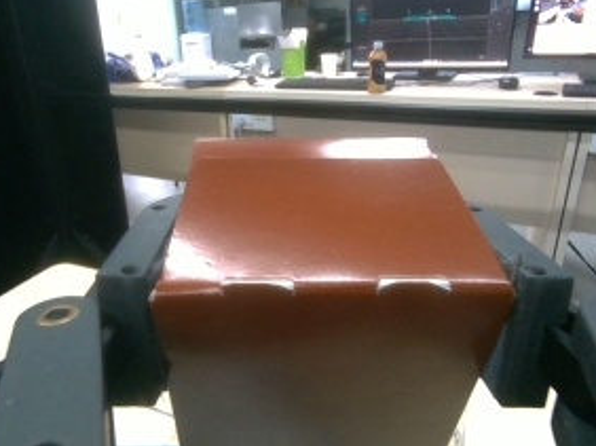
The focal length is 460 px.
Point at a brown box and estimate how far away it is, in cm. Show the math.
Position in the image: (334, 294)
Endpoints: (155, 292), (512, 292)
Size in the image = 512 - 155 = 357 px
True size ~ 5.4 cm
Depth = focal length * true size / size in the image = 460 * 5.4 / 357 = 7.0 cm
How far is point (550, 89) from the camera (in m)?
1.442
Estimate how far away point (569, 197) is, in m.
1.406
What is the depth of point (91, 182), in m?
1.574
